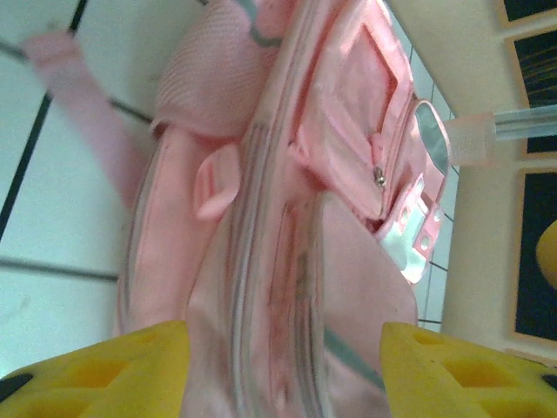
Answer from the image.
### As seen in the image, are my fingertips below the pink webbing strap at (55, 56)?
Yes

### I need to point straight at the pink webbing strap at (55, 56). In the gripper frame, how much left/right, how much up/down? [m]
0.119 m to the left, then 0.065 m up

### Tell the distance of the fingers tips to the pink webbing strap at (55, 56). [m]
Approx. 0.186 m

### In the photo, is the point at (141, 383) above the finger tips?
No

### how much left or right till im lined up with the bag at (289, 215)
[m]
0.005 m to the right

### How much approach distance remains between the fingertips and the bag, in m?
Approx. 0.106 m

